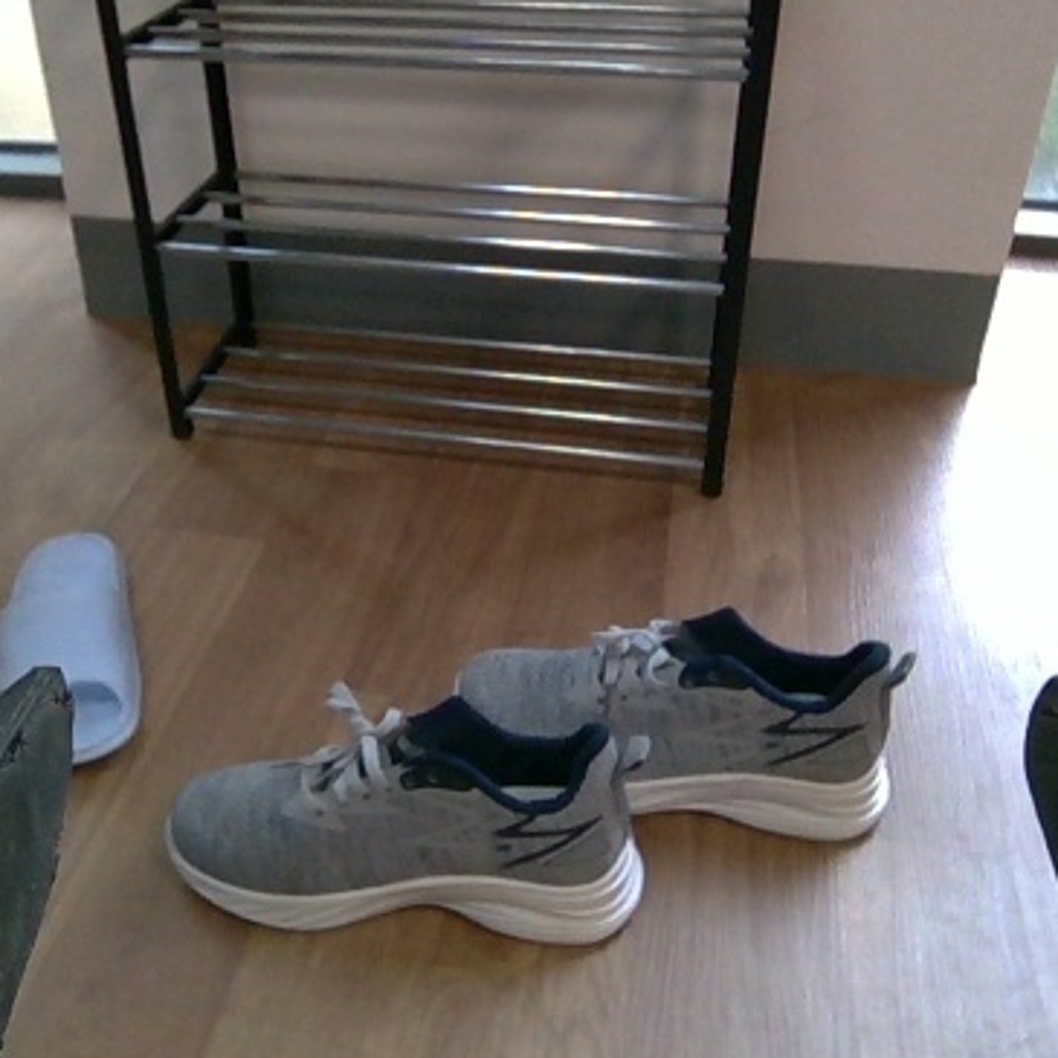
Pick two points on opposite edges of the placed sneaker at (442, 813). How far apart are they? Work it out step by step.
Actual span: about 25.9 cm
Opposite edges: (176, 799), (628, 823)
Span in pixels = sqrt((628 - 176)^2 + (823 - 799)^2) = 453 px
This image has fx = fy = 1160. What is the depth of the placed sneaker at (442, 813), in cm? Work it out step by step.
Depth = focal length * actual span / span in pixels = 1160 * 25.9 / 453 = 66.3 cm
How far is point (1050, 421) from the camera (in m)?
1.100
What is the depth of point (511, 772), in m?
0.625
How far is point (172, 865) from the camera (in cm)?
67.4
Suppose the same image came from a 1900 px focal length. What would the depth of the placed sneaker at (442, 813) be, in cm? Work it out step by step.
Depth = focal length * actual span / span in pixels = 1900 * 25.9 / 453 = 108.6 cm
